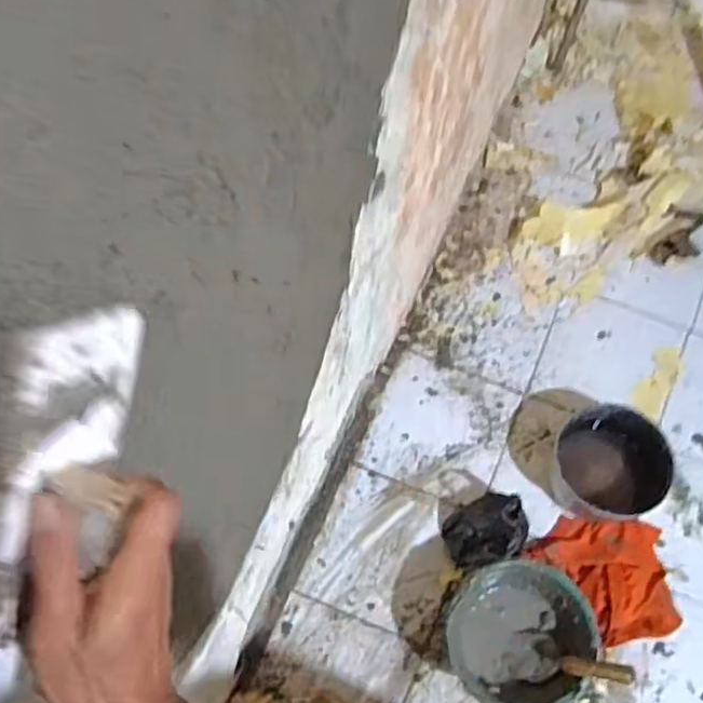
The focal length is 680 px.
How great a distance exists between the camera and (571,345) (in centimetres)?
159.1

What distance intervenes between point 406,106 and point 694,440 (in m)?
1.03

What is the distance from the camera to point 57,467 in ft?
1.23

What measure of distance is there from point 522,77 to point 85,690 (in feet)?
6.22

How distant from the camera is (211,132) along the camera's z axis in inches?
18.04

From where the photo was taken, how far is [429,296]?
1652 millimetres

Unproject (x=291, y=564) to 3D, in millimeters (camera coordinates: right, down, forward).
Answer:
(-125, 453, 1391)

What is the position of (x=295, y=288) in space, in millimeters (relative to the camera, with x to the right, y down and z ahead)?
(-55, -57, 712)

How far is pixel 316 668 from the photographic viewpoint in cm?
130.7

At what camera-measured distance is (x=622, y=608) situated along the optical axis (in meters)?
1.24

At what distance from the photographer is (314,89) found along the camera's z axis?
593 millimetres

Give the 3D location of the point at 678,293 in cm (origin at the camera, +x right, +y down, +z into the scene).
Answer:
(77.9, -12.7, 163.0)

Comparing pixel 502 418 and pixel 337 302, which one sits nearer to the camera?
pixel 337 302

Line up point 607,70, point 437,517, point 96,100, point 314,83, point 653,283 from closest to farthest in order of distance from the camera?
point 96,100 → point 314,83 → point 437,517 → point 653,283 → point 607,70

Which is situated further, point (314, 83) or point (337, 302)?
point (337, 302)

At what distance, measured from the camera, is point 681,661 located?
1.29 m

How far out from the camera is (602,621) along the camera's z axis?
1262mm

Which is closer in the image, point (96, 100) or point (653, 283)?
point (96, 100)

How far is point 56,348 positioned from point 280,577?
111.7cm

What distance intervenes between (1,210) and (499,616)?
3.883 feet

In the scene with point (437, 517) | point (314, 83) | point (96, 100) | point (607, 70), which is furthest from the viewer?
point (607, 70)

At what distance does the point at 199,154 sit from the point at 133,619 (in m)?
0.28

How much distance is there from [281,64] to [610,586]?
1.16m
